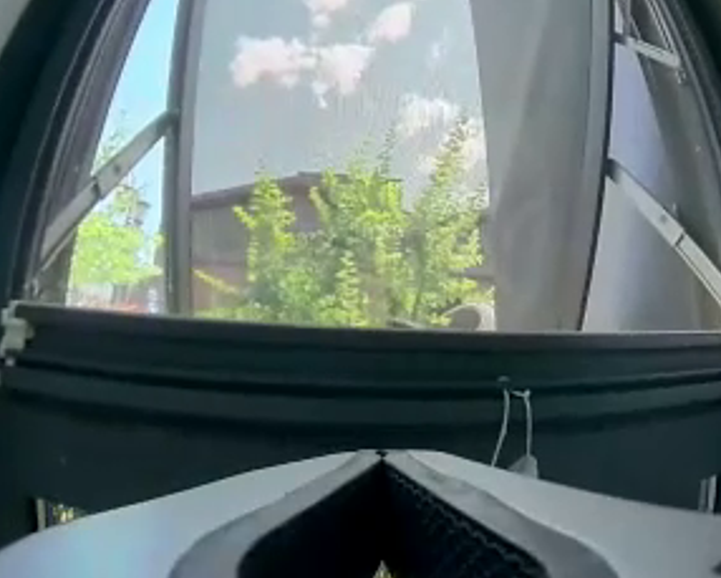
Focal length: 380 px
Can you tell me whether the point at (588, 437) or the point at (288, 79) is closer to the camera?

The point at (588, 437), by the look of it.

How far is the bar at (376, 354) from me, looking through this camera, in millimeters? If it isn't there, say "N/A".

Maybe 241 mm.

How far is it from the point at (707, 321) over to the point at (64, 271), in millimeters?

They're about 701 mm apart.

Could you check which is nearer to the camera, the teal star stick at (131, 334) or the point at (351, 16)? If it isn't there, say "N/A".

N/A

